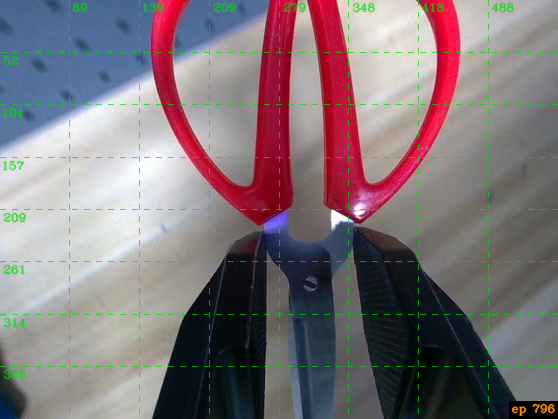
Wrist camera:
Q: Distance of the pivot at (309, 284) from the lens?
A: 10.2 centimeters
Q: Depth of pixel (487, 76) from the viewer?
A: 23.0 centimeters
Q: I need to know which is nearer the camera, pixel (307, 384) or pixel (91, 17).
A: pixel (307, 384)
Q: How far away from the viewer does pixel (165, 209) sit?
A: 20.0 centimeters
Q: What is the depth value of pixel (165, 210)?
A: 20.0 centimeters
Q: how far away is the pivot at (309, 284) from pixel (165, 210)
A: 12.5 centimeters
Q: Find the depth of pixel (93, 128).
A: 21.5 centimeters
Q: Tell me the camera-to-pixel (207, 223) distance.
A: 19.7 centimeters
